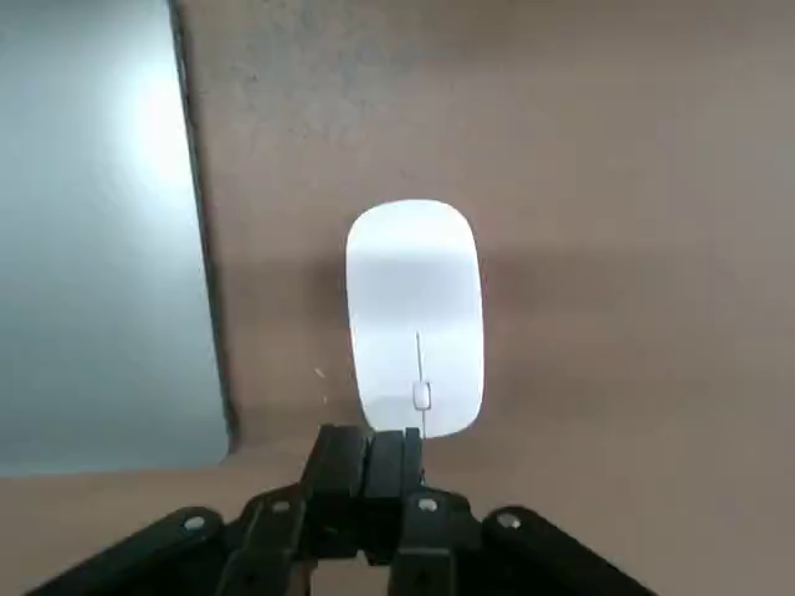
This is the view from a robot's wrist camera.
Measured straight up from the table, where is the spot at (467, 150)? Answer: Its height is 0 mm.
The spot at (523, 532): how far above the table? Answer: It's 138 mm up.
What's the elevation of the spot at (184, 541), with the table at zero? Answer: Its height is 139 mm.
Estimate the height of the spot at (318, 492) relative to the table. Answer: It's 122 mm up.
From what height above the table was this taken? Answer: It's 222 mm up.
